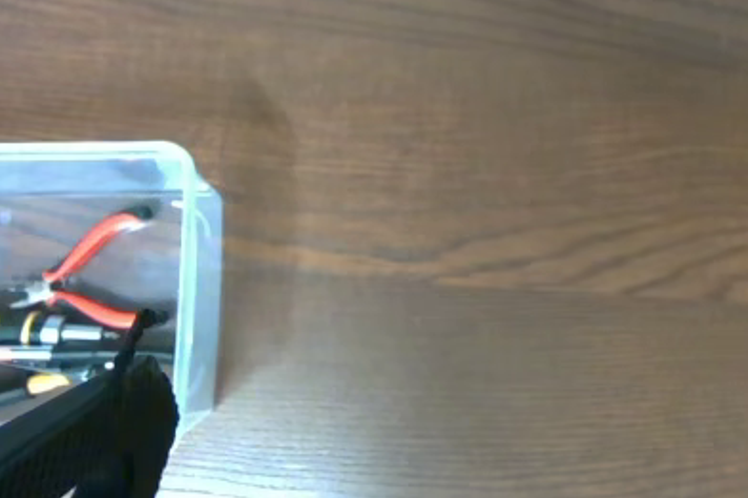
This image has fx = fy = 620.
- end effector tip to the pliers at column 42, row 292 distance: 44.6 cm
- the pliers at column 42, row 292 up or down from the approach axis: down
